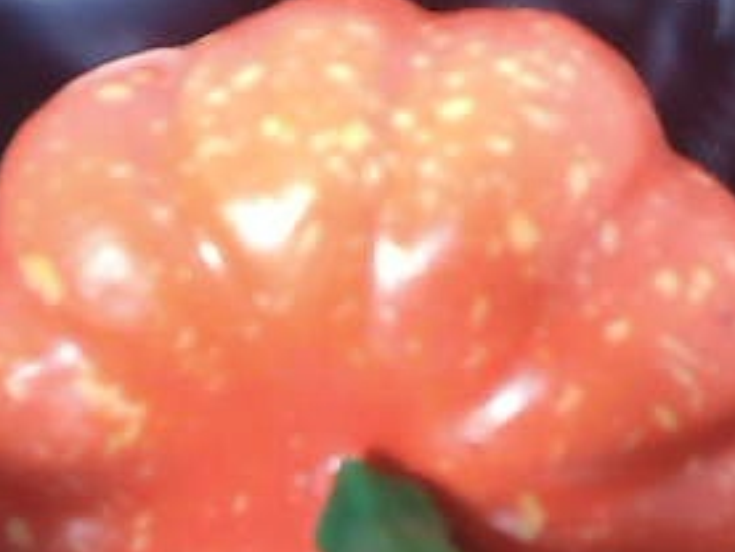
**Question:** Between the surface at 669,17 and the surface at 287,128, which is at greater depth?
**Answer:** surface at 669,17

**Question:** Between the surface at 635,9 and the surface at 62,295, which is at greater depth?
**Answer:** surface at 635,9

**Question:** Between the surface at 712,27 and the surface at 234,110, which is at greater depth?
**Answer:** surface at 712,27

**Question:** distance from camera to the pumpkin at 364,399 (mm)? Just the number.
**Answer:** 93

